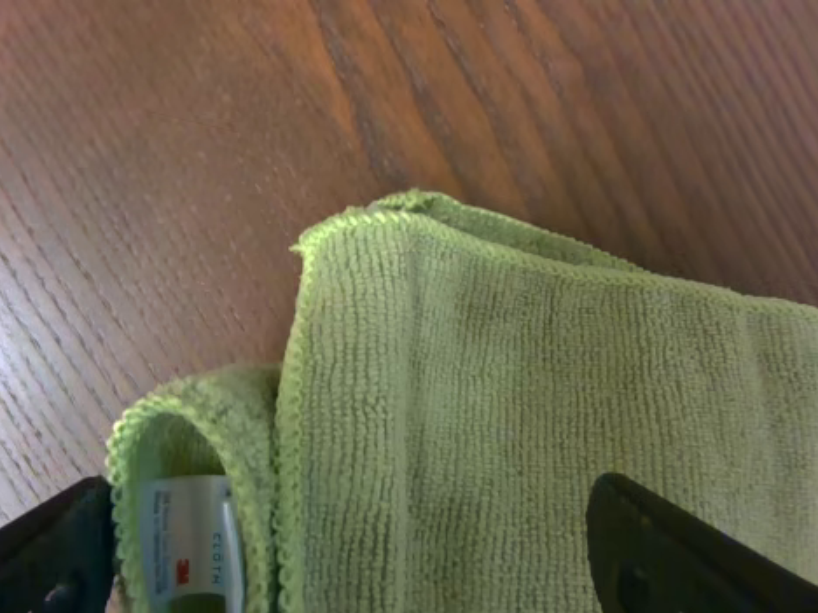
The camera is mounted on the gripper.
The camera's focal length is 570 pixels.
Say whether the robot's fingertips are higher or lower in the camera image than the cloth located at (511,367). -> lower
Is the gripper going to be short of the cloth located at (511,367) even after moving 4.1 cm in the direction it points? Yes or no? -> yes
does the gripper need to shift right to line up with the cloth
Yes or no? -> yes
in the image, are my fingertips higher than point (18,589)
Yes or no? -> yes
